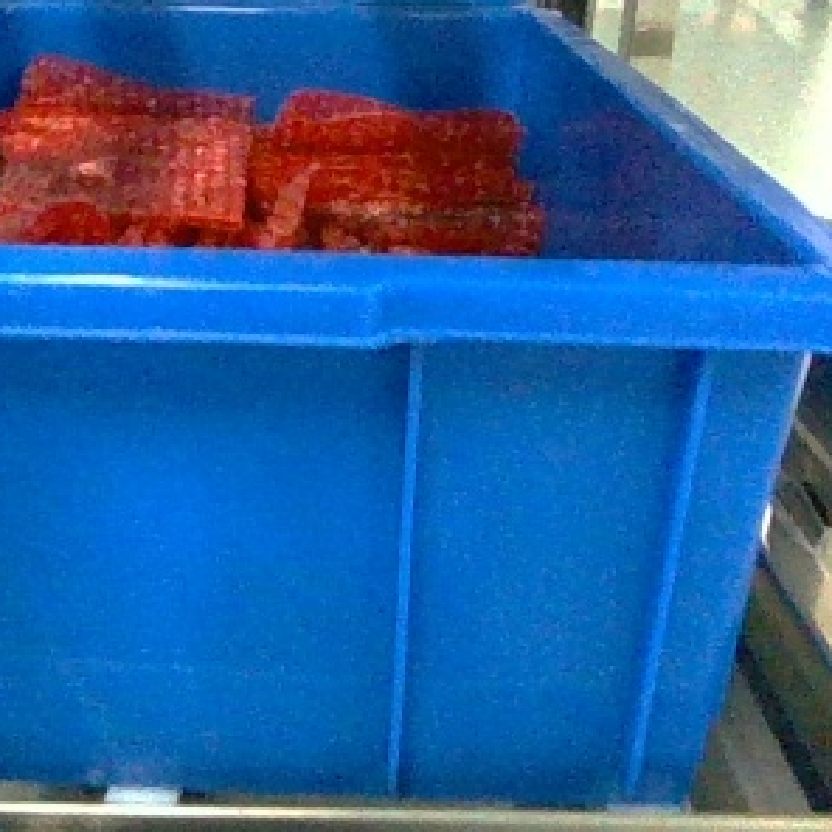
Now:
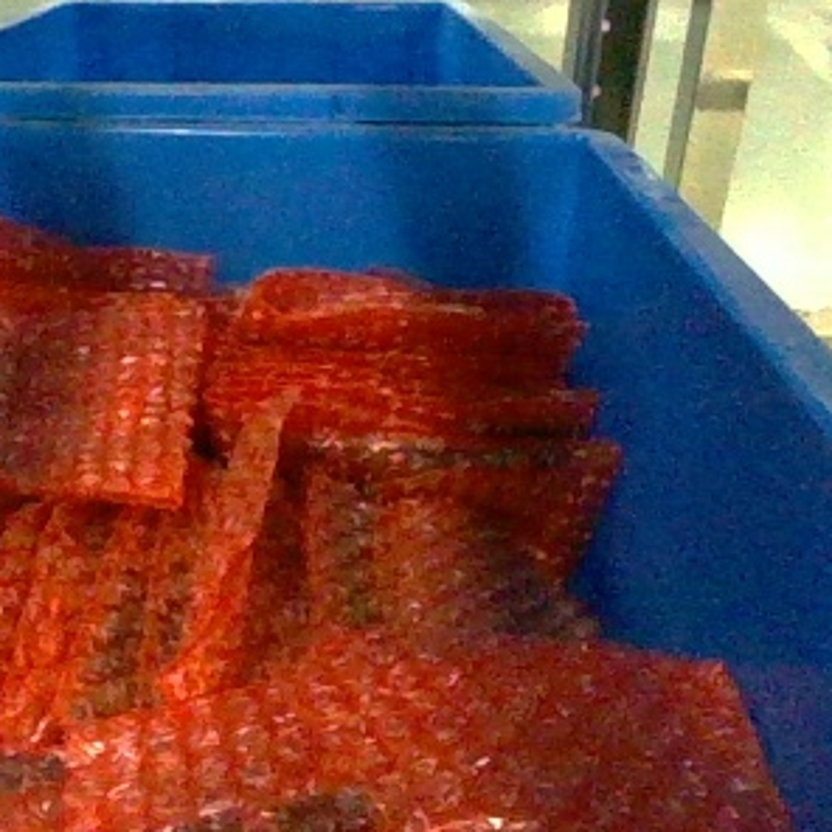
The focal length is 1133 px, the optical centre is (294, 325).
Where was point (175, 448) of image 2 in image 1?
[235, 196]
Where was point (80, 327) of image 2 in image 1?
[161, 134]
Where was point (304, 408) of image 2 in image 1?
[323, 184]
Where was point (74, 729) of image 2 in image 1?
hidden
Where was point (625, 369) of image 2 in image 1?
[548, 153]
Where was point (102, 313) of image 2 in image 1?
[176, 126]
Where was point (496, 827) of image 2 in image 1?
hidden
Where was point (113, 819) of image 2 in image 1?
hidden
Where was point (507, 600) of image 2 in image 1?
hidden
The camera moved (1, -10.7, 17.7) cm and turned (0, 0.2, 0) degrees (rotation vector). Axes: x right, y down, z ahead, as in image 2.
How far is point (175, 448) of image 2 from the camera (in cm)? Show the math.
In image 1: (235, 196)
Lens distortion: small
Without the rotation = (235, 196) rotated by (0, -0.2, 0) degrees = (231, 196)
Parallax in y = 196 - 448 = -252 px
Pixels from centre = 196 - 325 = -129 px
Depth = (focal length × move down - pixels from centre × move ahead) / parallax = (1133 × (-10.7) - (-129) × 17.7) / (-252) = (-12123.1 - (-2283.3)) / (-252) = -9839.8 / (-252) = 39.0 cm
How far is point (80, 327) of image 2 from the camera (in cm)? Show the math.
In image 1: (161, 134)
Lens distortion: small
Without the rotation = (161, 134) rotated by (0, -0.2, 0) degrees = (157, 134)
Parallax in y = 134 - 327 = -193 px
Pixels from centre = 134 - 325 = -191 px
Depth = (focal length × move down - pixels from centre × move ahead) / parallax = (1133 × (-10.7) - (-191) × 17.7) / (-193) = (-12123.1 - (-3380.7)) / (-193) = -8742.4 / (-193) = 45.3 cm
